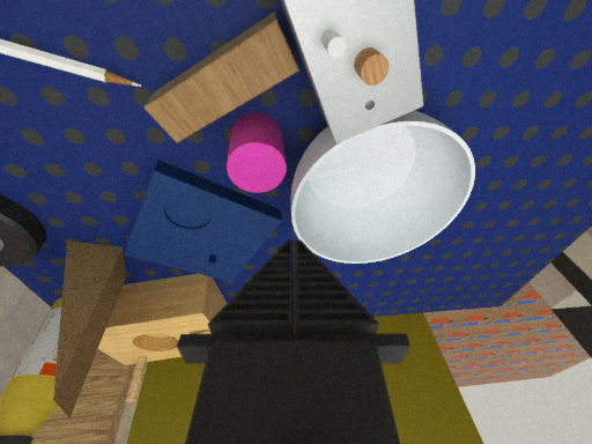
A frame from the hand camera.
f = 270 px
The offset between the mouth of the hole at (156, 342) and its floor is 18 mm.
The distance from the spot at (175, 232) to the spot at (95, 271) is 88 mm.
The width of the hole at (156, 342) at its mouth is 54 mm.
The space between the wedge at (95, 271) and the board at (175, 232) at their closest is 11 mm.
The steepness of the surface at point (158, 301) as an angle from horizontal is 90°.
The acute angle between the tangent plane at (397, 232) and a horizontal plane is 80°.
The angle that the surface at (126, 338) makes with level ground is 1°.
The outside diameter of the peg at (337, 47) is 7 mm.
